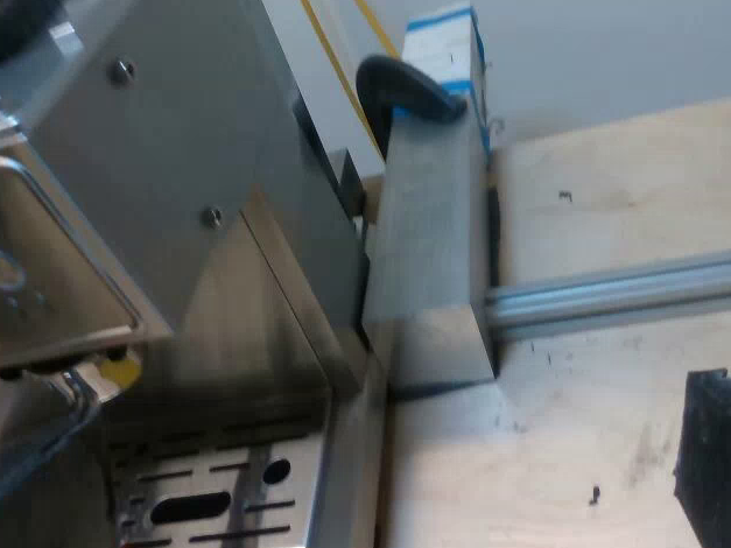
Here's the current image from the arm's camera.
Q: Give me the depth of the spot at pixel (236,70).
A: 38.6 cm
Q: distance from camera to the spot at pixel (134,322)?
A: 28.5 cm
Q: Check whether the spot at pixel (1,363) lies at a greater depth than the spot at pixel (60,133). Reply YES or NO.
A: YES
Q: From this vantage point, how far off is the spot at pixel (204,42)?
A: 35.4 cm
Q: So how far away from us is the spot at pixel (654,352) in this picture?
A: 48.3 cm
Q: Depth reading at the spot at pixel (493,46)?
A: 102.8 cm
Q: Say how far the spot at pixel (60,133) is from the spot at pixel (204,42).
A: 12.7 cm
